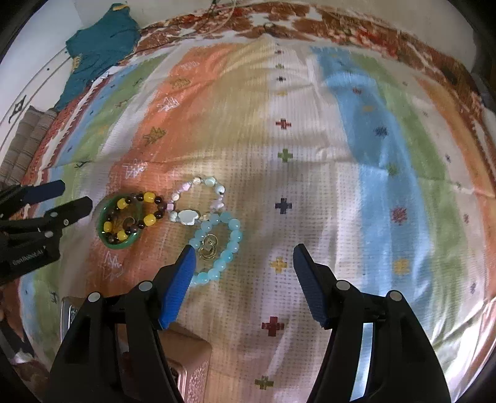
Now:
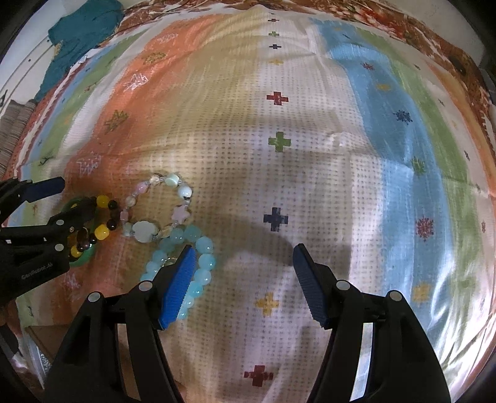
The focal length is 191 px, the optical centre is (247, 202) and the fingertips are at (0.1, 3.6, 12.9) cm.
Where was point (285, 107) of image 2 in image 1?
[289, 131]
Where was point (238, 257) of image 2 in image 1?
[257, 233]
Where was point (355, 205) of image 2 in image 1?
[338, 195]
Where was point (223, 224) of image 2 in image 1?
[247, 211]
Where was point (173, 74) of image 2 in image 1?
[201, 101]
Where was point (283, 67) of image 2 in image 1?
[287, 98]
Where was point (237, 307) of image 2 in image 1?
[257, 268]
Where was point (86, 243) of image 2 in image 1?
[135, 228]
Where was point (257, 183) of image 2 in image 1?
[270, 183]
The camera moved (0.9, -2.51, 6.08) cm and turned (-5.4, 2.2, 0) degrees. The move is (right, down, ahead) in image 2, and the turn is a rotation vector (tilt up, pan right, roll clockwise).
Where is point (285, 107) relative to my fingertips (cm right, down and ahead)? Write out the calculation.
Same point in image 1: (289, 131)
Lens distortion: too large to triangulate
Depth ≈ 15.2 cm
Right of the camera ≈ 3.4 cm
Down from the camera ≈ -8.4 cm
Offset = (right, down, depth) − fingertips = (3.4, -8.4, 15.2) − (0.1, 3.6, 12.9) = (3.3, -12.0, 2.3) cm
Would closing now pinch that exact spot? no
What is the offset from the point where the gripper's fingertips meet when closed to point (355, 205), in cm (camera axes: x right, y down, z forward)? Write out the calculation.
Same point in image 1: (338, 195)
Lens distortion: large, but it has little effect on this depth
With the camera's turn undone = (338, 195) rotated by (5.4, -2.2, 0) degrees = (330, 177)
Parallax in y = 177 − 205 = -28 px
Pixels from centre = 177 − 202 = -25 px
Depth = (focal length × move down − pixels from centre × move ahead) / parallax = (191 × (-2.51) − (-25) × 6.08) / (-28) = (-479.41 − (-152)) / (-28) = -327.41 / (-28) = 11.7 cm
Right of the camera ≈ 7.4 cm
Down from the camera ≈ 0.2 cm
Offset = (right, down, depth) − fingertips = (7.4, 0.2, 11.7) − (0.1, 3.6, 12.9) = (7.3, -3.4, -1.2) cm
Would closing now pinch that exact spot? no
